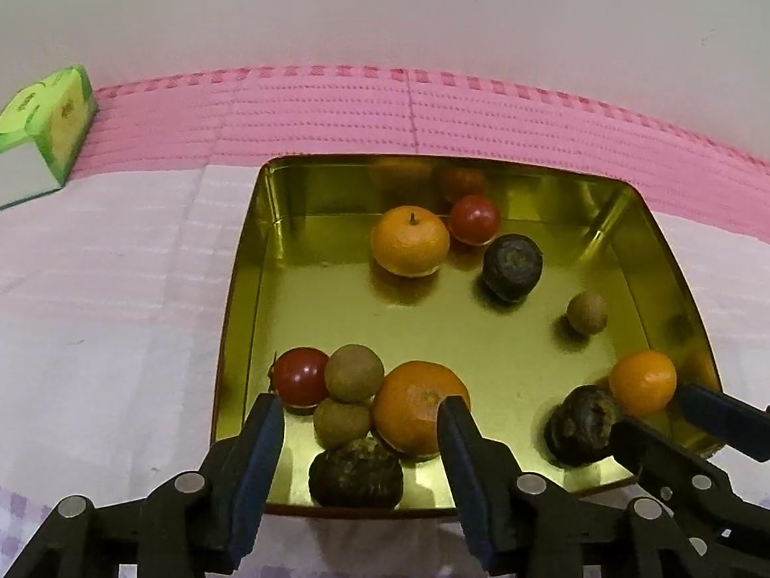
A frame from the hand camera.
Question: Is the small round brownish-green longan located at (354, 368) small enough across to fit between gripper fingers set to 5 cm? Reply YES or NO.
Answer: YES

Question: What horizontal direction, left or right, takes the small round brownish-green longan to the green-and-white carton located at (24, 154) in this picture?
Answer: left

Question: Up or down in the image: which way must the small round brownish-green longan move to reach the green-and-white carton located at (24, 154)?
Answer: up

